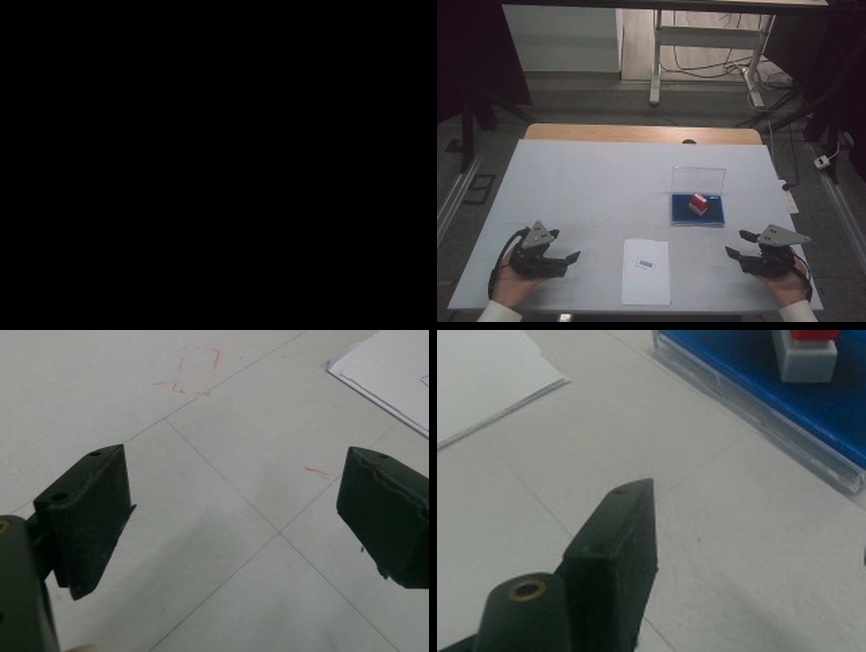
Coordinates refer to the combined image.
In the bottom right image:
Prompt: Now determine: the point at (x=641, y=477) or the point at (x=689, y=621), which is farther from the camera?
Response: It's the point at (x=641, y=477).

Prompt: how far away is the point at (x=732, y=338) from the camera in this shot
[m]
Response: Depth: 0.215 m.

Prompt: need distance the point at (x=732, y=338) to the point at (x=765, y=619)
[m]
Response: About 0.143 m, straight-line.

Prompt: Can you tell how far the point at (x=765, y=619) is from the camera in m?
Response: Depth: 0.142 m.

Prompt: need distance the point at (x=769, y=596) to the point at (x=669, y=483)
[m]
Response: The distance is about 0.064 m.

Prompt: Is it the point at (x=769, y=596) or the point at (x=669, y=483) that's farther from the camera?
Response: I'd go with the point at (x=669, y=483).

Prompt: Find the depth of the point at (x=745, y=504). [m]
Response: About 0.171 m.

